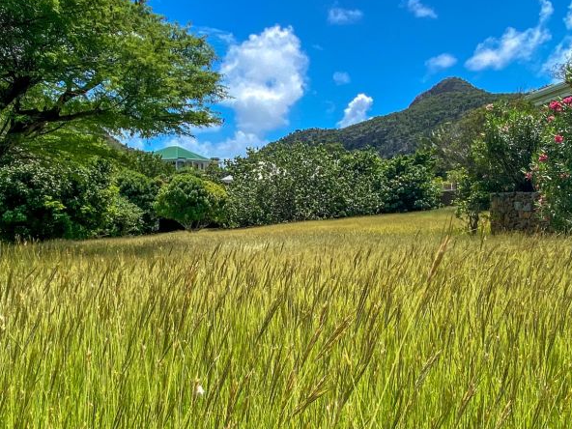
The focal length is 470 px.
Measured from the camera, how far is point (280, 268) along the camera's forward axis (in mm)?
4002

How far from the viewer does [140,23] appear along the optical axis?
9.95m

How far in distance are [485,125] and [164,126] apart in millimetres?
8114

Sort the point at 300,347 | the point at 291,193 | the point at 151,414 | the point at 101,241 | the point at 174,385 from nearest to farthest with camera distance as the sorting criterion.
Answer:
the point at 151,414 → the point at 174,385 → the point at 300,347 → the point at 101,241 → the point at 291,193

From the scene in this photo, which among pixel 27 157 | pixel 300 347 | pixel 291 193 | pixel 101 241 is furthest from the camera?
pixel 291 193

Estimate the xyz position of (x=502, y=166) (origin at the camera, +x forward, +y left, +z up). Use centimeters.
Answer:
(1208, -527, 116)

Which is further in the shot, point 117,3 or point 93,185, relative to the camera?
point 93,185

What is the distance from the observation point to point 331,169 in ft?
81.6

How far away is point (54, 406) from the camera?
1490 millimetres

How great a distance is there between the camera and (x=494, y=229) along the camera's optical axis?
425 inches

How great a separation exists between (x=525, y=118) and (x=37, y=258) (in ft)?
35.3

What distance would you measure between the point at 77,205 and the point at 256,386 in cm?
1280

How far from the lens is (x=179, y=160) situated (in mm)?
68921

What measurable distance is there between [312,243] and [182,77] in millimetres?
4663

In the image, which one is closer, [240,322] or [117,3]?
[240,322]

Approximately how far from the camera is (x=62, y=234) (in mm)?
13087

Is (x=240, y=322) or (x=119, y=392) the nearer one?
(x=119, y=392)

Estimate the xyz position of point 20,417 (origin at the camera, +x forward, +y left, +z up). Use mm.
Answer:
(1103, 654, -499)

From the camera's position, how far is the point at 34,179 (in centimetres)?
1239

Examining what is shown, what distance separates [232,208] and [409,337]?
2141cm

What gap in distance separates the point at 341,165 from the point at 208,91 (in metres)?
15.9

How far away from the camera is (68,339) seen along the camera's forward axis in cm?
172

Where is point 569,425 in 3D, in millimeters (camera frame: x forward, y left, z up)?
(1501, -859, -650)
